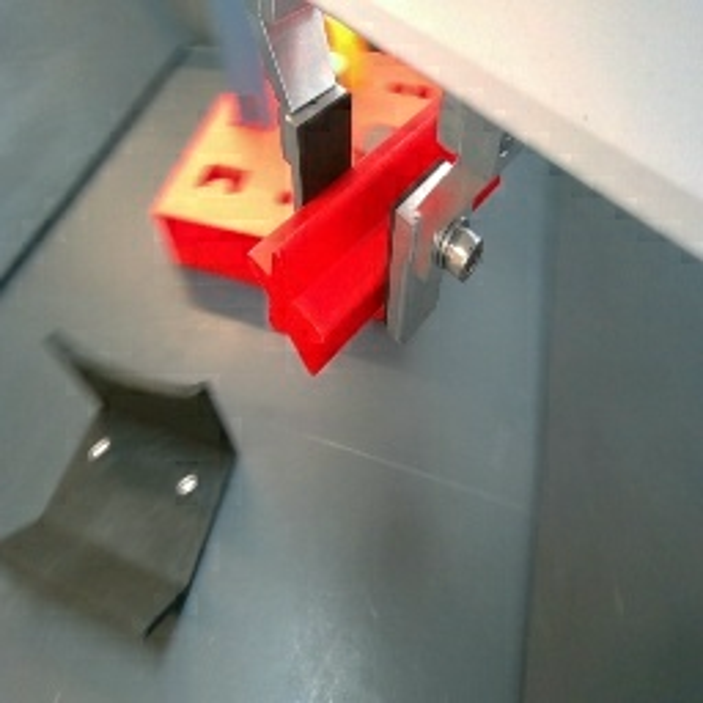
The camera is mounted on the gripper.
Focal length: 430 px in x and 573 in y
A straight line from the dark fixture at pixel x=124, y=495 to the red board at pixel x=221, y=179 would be 8.8 in long.
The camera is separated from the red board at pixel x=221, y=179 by 15.7 in.
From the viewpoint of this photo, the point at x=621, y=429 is 10.1 in away.
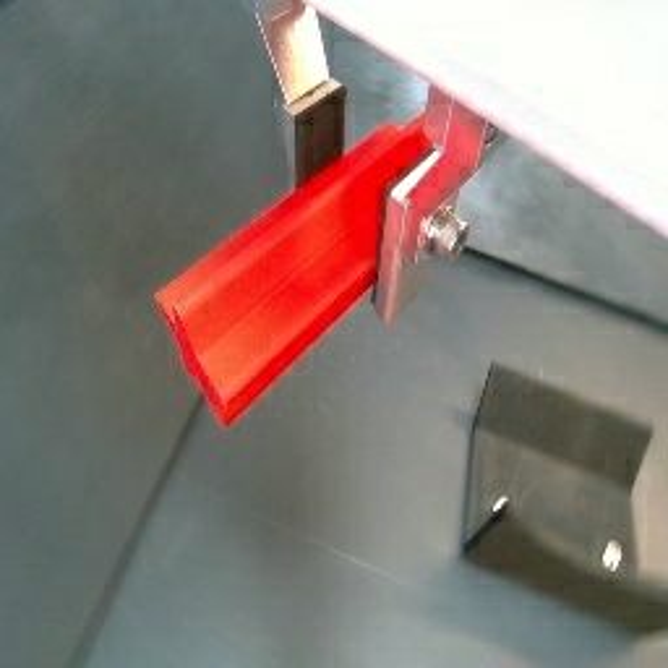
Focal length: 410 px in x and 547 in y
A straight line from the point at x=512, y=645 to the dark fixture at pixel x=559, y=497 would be 3.5 in long.
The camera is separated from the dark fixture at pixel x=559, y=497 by 11.7 in.
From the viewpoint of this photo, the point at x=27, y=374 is 9.0 in away.
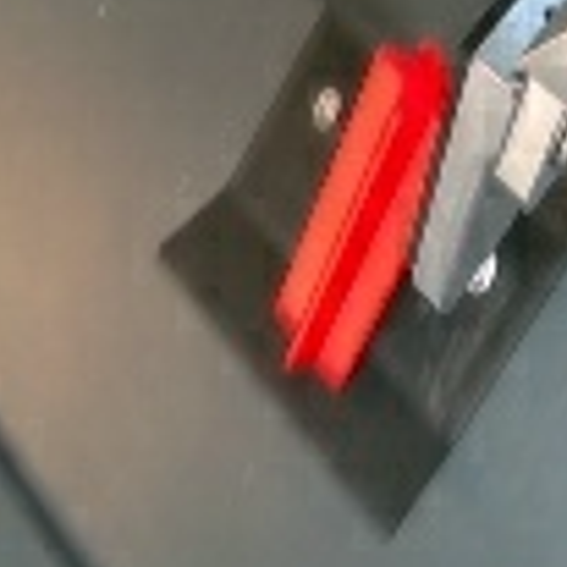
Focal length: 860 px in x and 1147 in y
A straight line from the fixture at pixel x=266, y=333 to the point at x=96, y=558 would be 5.0 in long.
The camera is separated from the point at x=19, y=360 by 16.0 in.
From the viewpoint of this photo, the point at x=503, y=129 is 4.3 in away.
